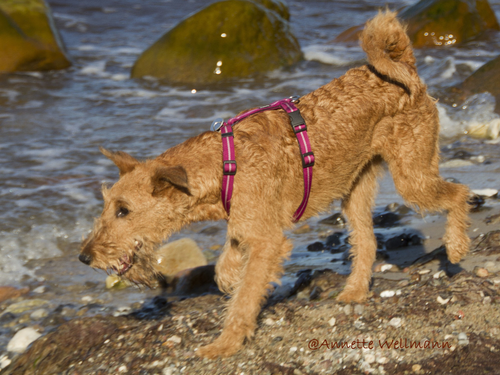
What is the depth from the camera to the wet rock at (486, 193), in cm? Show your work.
Edge pixels: (471, 191), (498, 191)
Real size parallel to the image plane ~ 27.3 cm
Apparent size = 498 - 471 = 27 px
Focal length ~ 1040 px
Distance from the camera = focal length * real size / apparent size = 1040 * 27.3 / 27 = 1051.6 cm
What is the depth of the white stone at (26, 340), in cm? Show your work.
Edge pixels: (8, 351), (33, 328)
Real size parallel to the image plane ~ 26.4 cm
Apparent size = sqrt((33 - 8)**2 + (351 - 328)**2) = 34 px
Distance from the camera = focal length * real size / apparent size = 1040 * 26.4 / 34 = 807.5 cm
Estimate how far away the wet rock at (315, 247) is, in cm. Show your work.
Edge pixels: (306, 247), (324, 245)
Real size parallel to the image plane ~ 17.9 cm
Apparent size = sqrt((324 - 306)**2 + (247 - 245)**2) = 18 px
Distance from the camera = focal length * real size / apparent size = 1040 * 17.9 / 18 = 1034.2 cm
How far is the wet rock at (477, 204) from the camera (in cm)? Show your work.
Edge pixels: (475, 194), (475, 211)
Real size parallel to the image plane ~ 17.9 cm
Apparent size = 211 - 194 = 17 px
Distance from the camera = focal length * real size / apparent size = 1040 * 17.9 / 17 = 1095.1 cm
